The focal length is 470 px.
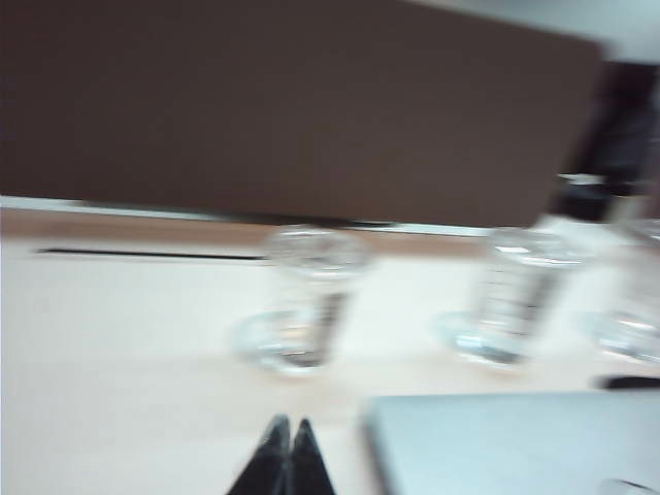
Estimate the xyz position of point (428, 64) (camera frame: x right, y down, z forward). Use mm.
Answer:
(130, -267, 681)

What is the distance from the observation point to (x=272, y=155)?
697 mm

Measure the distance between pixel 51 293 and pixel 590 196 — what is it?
3.612 feet

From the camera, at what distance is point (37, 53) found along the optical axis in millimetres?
567

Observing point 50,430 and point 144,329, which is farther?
point 144,329

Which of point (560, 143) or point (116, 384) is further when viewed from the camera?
point (560, 143)

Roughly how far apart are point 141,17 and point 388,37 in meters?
0.318

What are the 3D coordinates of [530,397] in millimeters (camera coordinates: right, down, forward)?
(166, 129, 406)

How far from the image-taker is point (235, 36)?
1.989ft

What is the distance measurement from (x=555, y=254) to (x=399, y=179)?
0.364 m

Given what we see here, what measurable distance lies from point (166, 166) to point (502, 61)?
0.518 m

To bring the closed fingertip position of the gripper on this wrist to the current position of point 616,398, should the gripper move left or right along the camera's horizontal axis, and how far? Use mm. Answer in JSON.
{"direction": "right", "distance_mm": 258}

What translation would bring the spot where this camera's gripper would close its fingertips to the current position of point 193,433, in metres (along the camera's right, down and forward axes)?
(-0.097, 0.097, 0.248)

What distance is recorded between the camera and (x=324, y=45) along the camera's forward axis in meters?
0.637

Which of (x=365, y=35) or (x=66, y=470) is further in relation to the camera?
(x=365, y=35)

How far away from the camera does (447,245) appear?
2.664ft

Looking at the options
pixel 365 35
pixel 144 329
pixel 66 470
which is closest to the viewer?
pixel 66 470

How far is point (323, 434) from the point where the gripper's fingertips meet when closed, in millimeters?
286

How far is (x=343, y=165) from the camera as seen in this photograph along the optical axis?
0.731 meters

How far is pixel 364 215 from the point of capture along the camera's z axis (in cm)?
78.4

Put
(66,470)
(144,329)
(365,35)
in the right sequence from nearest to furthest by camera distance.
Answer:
(66,470)
(144,329)
(365,35)

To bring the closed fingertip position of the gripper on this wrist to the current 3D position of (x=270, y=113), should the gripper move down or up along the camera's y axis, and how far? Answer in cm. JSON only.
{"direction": "up", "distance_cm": 23.0}

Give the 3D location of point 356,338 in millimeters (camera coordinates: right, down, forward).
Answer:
(19, 95, 494)

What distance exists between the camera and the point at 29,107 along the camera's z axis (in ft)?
1.949

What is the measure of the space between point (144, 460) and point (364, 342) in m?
0.237

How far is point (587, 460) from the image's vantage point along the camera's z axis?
0.345 metres

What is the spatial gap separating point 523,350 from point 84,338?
1.399ft
